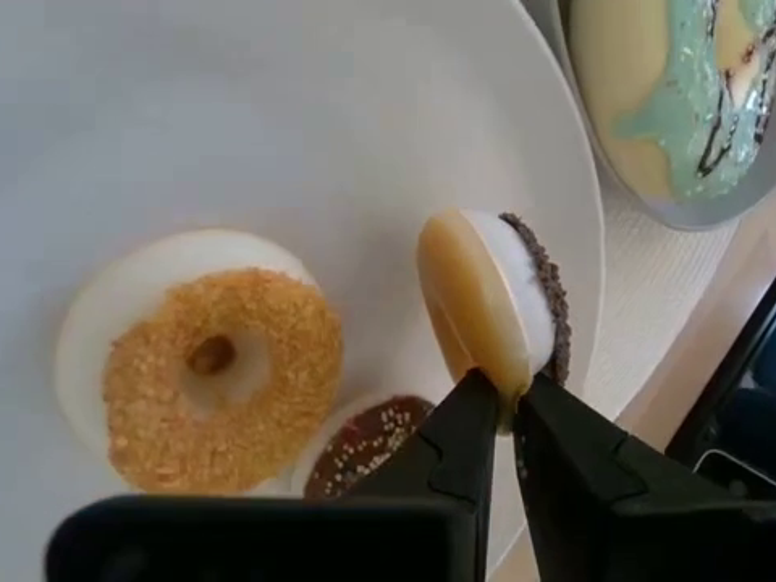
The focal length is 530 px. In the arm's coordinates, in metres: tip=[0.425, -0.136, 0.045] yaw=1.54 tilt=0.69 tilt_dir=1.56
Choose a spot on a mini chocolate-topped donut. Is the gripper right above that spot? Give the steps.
Mini chocolate-topped donut: pixel (497, 316)
Going straight down, the gripper lands at: (391, 336)
Offset right in the image ≈ -0.004 m
Offset up in the image ≈ 0.019 m
Image right, in the arm's axes = (cos(yaw), sin(yaw)) = (cos(1.54), sin(1.54)) = (0.031, 1.000)
Image up, in the arm's axes = (-sin(yaw), cos(yaw)) = (-1.000, 0.031)
Move = offset right × image right + offset up × image up = -0.004 × (0.031, 1.000) + 0.019 × (-1.000, 0.031) = (-0.019, -0.003) m
Target = tip + move = (0.425, -0.136) + (-0.019, -0.003) = (0.406, -0.139) m
Length of the move = √((-0.019)² + (-0.003)²) = 0.019 m
Lined up (within 0.02 m)? 0.019 < 0.02, so yes
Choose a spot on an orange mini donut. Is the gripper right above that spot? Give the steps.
Orange mini donut: pixel (222, 375)
Going straight down, the gripper lands at: (391, 336)
Offset right in the image ≈ -0.044 m
Offset up in the image ≈ 0.008 m (measured in the arm's xy plane; from this camera angle, the point appears below the landing spot)
Image right, in the arm's axes = (cos(yaw), sin(yaw)) = (cos(1.54), sin(1.54)) = (0.031, 1.000)
Image up, in the arm's axes = (-sin(yaw), cos(yaw)) = (-1.000, 0.031)
Move = offset right × image right + offset up × image up = -0.044 × (0.031, 1.000) + 0.008 × (-1.000, 0.031) = (-0.009, -0.044) m
Target = tip + move = (0.425, -0.136) + (-0.009, -0.044) = (0.416, -0.180) m
Length of the move = √((-0.009)² + (-0.044)²) = 0.045 m
Lined up (within 0.02 m)? 0.045 ≥ 0.02, so no
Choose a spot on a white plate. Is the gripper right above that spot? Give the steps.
White plate: pixel (12, 146)
Going straight down, the gripper lands at: (391, 336)
Offset right in the image ≈ -0.068 m
Offset up in the image ≈ 0.050 m
Image right, in the arm's axes = (cos(yaw), sin(yaw)) = (cos(1.54), sin(1.54)) = (0.031, 1.000)
Image up, in the arm's axes = (-sin(yaw), cos(yaw)) = (-1.000, 0.031)
Move = offset right × image right + offset up × image up = -0.068 × (0.031, 1.000) + 0.050 × (-1.000, 0.031) = (-0.052, -0.066) m
Target = tip + move = (0.425, -0.136) + (-0.052, -0.066) = (0.373, -0.202) m
Length of the move = √((-0.052)² + (-0.066)²) = 0.084 m
Lined up (within 0.02 m)? 0.084 ≥ 0.02, so no
